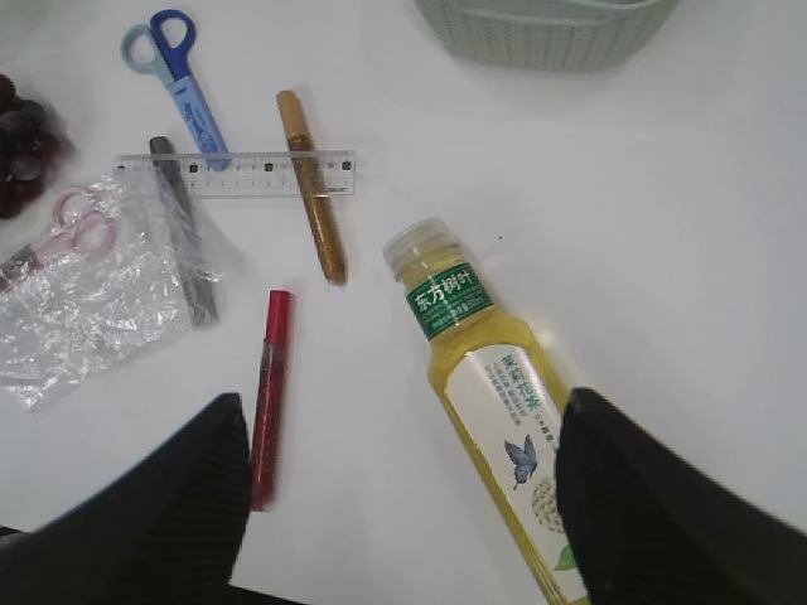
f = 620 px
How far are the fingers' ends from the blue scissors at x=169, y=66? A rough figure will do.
15 in
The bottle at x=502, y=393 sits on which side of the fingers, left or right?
Right
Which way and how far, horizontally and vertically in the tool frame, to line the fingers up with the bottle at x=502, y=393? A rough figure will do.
Right 2 in, then down 4 in
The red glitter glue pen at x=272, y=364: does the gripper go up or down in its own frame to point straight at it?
Down
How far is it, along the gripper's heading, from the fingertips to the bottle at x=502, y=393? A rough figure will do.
6 in
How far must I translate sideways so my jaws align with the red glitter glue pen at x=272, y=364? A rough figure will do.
Left 3 in
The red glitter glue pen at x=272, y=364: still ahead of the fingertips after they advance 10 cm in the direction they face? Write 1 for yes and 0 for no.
1
